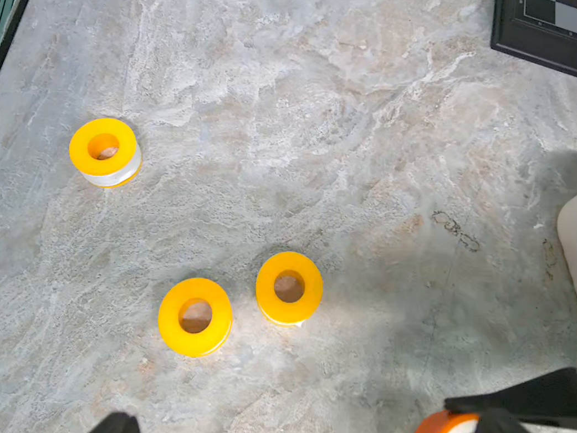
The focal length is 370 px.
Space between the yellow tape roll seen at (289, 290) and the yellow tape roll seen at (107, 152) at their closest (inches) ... 6.2
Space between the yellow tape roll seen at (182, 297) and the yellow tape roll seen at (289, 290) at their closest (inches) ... 0.9
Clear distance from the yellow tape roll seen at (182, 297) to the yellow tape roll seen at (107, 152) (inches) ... 4.7
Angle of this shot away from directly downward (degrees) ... 22
